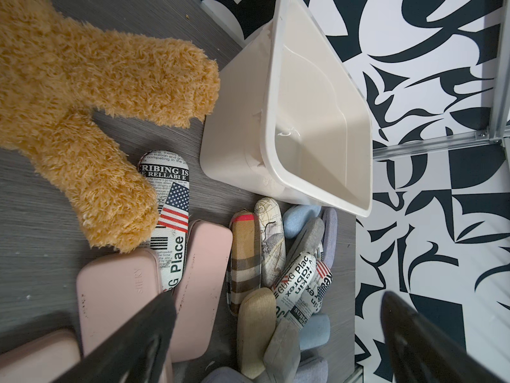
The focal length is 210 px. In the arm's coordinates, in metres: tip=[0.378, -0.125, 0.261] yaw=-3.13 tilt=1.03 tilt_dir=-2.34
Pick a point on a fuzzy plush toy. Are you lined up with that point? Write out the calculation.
Fuzzy plush toy: pixel (59, 82)
Going straight down, the gripper lands at: (128, 262)
Error right in the image ≈ -0.072 m
Error up in the image ≈ 0.137 m
Image right, in the arm's axes = (cos(yaw), sin(yaw)) = (cos(-3.13), sin(-3.13)) = (-1.000, -0.012)
Image up, in the arm's axes = (-sin(yaw), cos(yaw)) = (0.012, -1.000)
Move = error right · image right + error up · image up = -0.072 · (-1.000, -0.012) + 0.137 · (0.012, -1.000) = (0.074, -0.136) m
New position = tip + move = (0.378, -0.125) + (0.074, -0.136) = (0.452, -0.261) m
Length of the move = √(0.074² + (-0.136)²) = 0.155 m
Lined up (within 0.02 m)? 0.155 ≥ 0.02, so no
